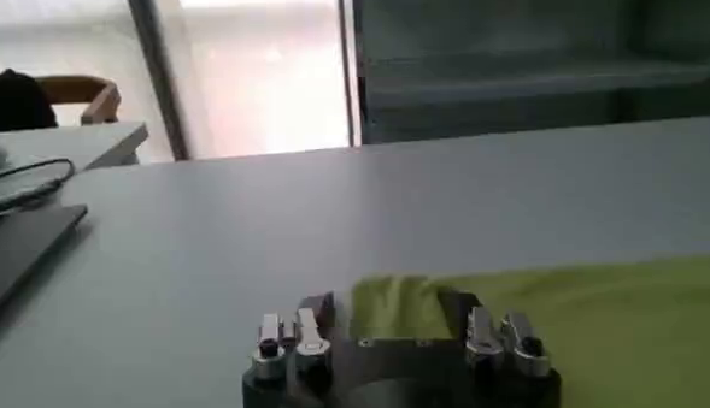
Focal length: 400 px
> From where this photo was taken, how far away is the green cloth at [393, 307]?
The depth is 0.212 m.
> Distance of the green cloth at [393, 307] relative to the point at [399, 83]?
Close to 0.803 m.
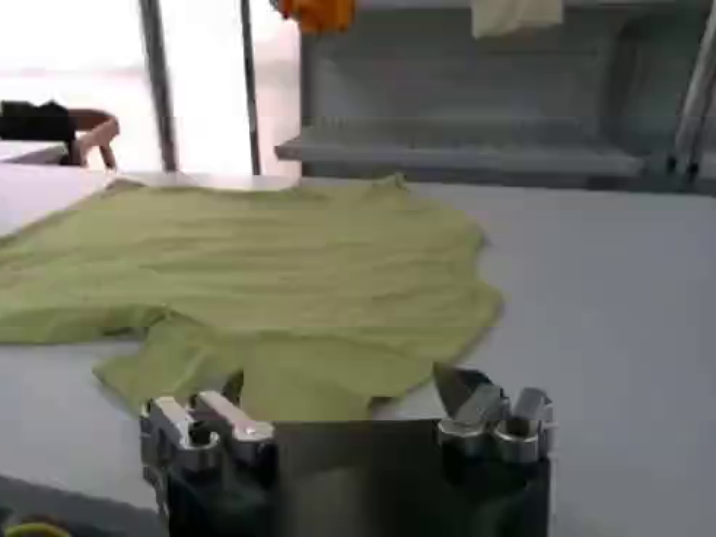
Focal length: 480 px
> From where this photo was taken, how far away is the shirt at [251, 269]?
The depth is 0.448 m.
> Distance of the shirt at [251, 269] relative to the sleeve at [283, 372]?
Close to 0.173 m.
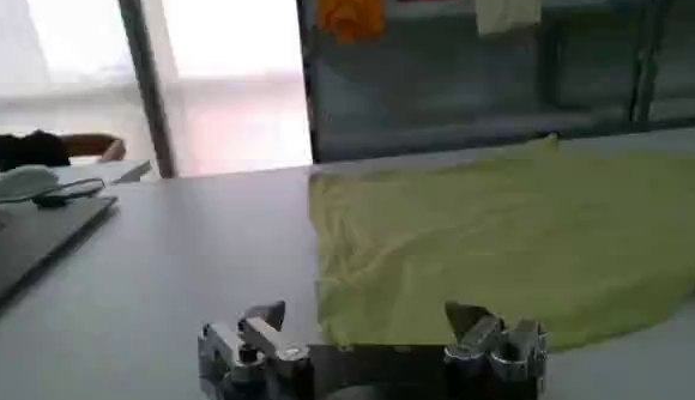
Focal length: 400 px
> From where this photo was taken, how far away is the shirt at [521, 240]?
The depth is 0.360 m.
> Distance of the point at [180, 285] relative to the shirt at [521, 240]?
Close to 0.304 m.
